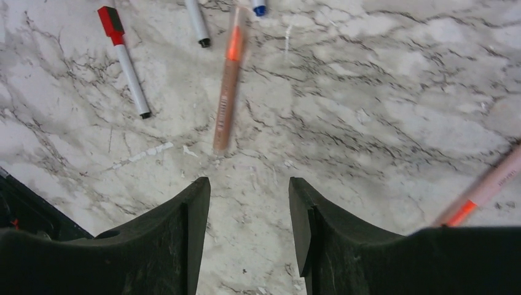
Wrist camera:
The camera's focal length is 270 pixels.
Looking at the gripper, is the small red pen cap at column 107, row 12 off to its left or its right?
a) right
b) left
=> b
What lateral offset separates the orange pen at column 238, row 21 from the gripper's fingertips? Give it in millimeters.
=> Left by 11mm.
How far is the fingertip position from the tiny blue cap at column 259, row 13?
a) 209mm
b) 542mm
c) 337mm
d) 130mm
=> d
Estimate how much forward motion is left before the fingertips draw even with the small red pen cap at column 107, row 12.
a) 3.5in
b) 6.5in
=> b
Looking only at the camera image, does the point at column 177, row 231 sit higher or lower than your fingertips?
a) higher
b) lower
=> b
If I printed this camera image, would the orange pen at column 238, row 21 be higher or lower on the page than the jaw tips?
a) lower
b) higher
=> b
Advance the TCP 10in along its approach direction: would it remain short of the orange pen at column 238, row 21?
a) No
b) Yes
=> a
